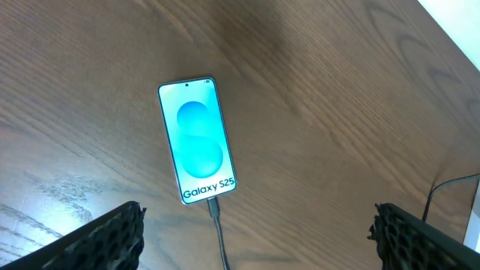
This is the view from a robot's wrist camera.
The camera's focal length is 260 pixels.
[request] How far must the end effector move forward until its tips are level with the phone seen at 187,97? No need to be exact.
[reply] 22 centimetres or so.
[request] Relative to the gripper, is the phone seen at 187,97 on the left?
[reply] Yes.
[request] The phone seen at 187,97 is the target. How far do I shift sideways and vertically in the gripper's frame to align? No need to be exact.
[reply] It's 8 centimetres left and 3 centimetres down.
